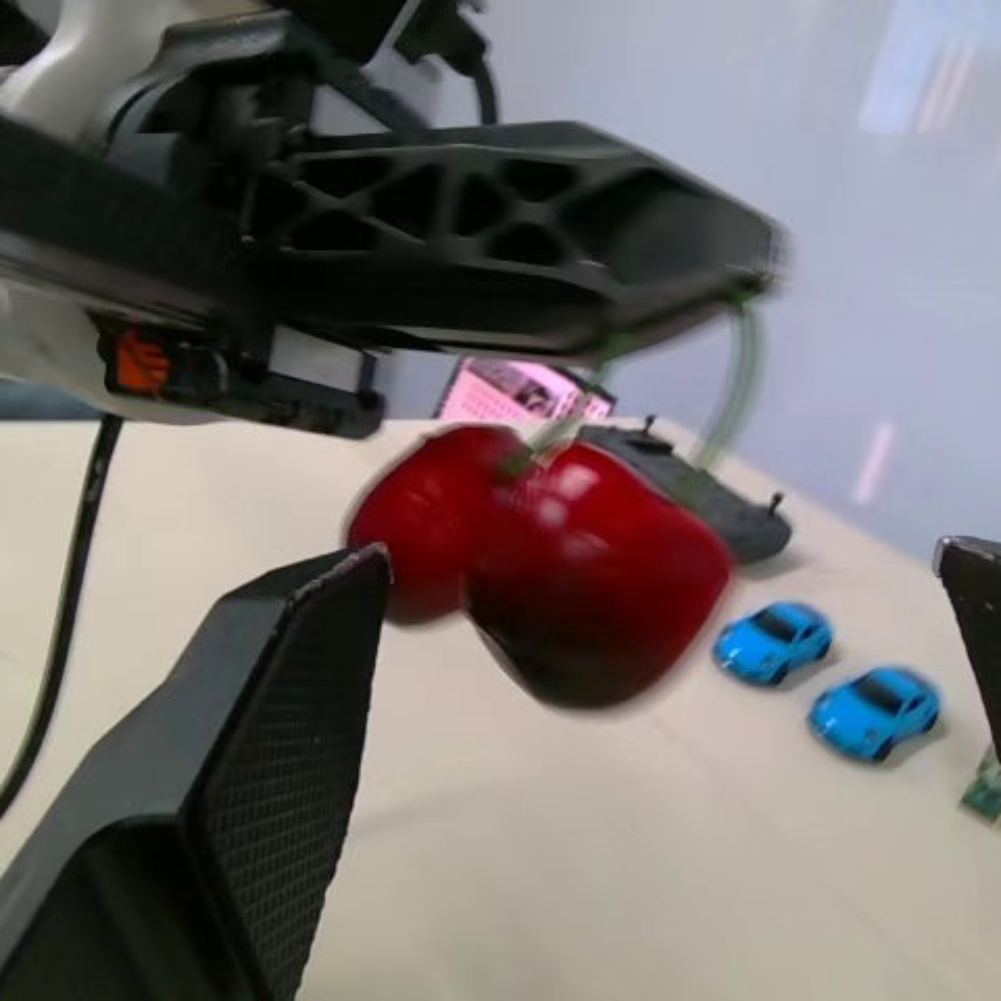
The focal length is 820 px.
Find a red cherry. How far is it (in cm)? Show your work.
Location: (599, 578)
Edge pixels: (515, 679), (656, 490)
Apparent span = √((656 - 515)² + (679 - 490)²) = 236 px
Real span ≈ 2.8 cm
Distance = focal length × real span / apparent span = 820 × 2.8 / 236 = 9.7 cm
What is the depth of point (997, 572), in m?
0.085
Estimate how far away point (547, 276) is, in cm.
8.9
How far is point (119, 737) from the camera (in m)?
0.061
